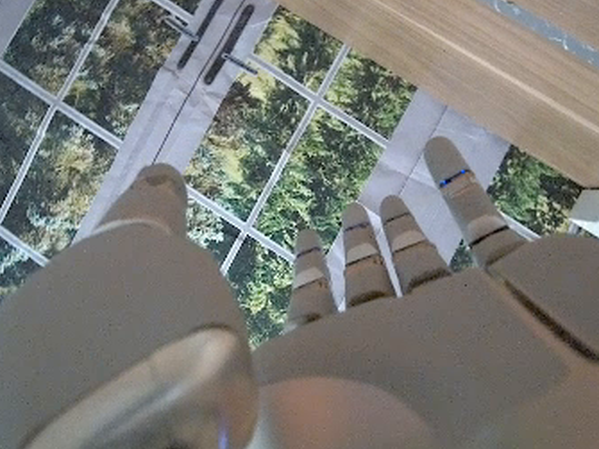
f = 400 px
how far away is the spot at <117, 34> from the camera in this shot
58.3 cm.
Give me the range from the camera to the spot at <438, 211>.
55.7 cm.
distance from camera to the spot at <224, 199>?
57.5 cm.
